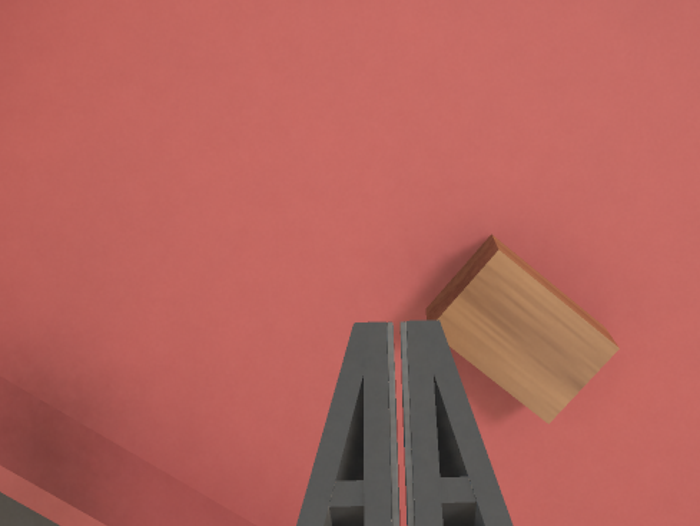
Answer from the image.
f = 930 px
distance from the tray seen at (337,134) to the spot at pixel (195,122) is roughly 1 inch
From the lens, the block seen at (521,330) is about 7 inches away.
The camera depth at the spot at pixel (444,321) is 7 inches.
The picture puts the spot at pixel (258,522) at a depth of 9 inches.
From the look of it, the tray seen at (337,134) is 8 inches from the camera.
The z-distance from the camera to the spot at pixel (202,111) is 8 inches.
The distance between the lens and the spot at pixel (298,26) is 7 inches.
